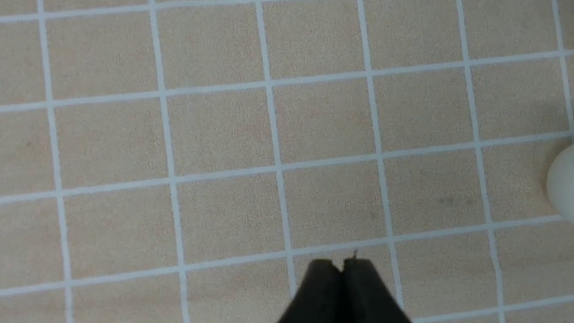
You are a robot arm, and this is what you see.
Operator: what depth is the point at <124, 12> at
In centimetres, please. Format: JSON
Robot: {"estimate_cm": 25.7}
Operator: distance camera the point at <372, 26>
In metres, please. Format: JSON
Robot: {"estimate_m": 0.261}
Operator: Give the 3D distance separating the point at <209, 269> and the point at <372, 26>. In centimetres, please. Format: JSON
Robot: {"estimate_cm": 13.4}
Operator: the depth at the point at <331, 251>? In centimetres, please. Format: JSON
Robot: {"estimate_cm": 25.3}
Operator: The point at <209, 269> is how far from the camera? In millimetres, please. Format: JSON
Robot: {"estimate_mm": 251}
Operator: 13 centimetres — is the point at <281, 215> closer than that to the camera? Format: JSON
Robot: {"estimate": false}
